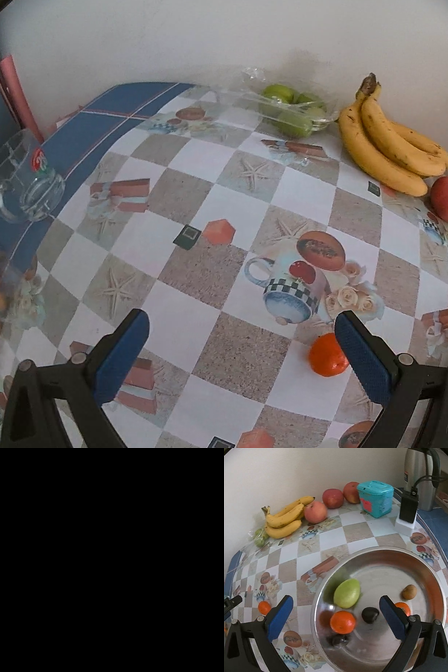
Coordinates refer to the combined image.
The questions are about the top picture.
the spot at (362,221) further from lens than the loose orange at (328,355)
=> yes
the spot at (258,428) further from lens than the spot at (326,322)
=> no
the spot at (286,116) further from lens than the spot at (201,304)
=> yes
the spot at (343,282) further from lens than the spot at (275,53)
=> no
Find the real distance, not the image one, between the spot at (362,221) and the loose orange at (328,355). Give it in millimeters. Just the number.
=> 161
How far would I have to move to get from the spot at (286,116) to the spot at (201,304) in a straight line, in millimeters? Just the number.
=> 262
